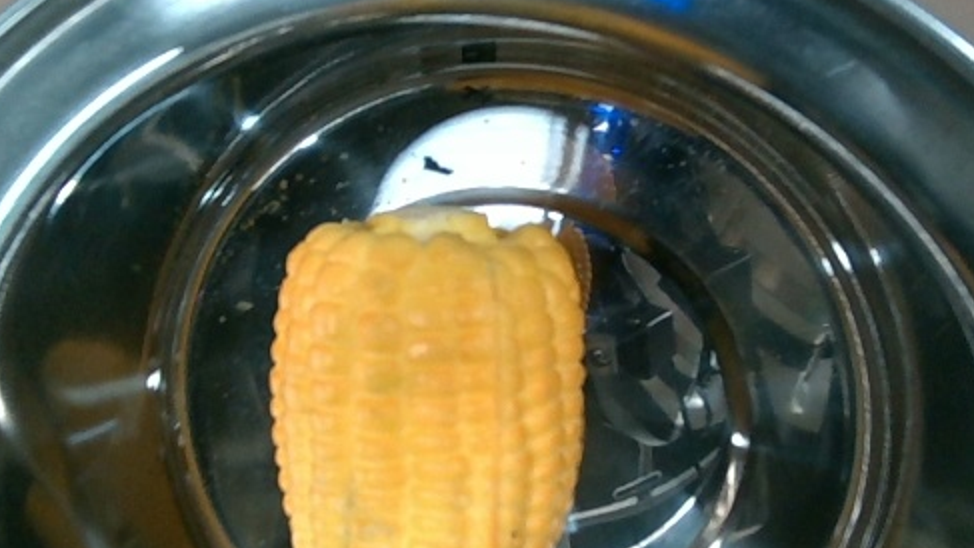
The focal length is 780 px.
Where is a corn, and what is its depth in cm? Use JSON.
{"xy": [431, 329], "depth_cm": 10.9}
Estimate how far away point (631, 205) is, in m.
0.18
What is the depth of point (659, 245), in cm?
18.6
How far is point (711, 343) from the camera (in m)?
0.19
